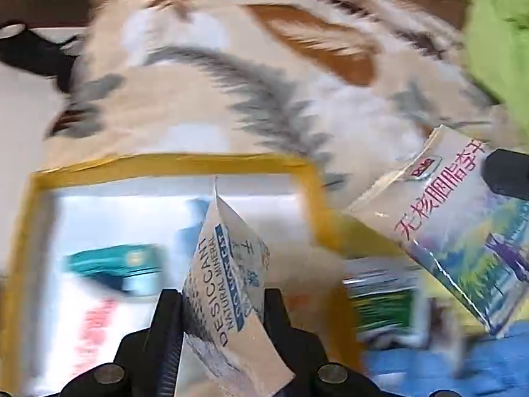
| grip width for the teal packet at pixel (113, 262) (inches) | 1.1 |
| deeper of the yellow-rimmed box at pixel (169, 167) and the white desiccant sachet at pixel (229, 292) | yellow-rimmed box |
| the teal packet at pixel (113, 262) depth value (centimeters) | 22.2 |
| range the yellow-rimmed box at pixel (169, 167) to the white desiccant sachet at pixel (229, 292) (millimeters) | 157 |
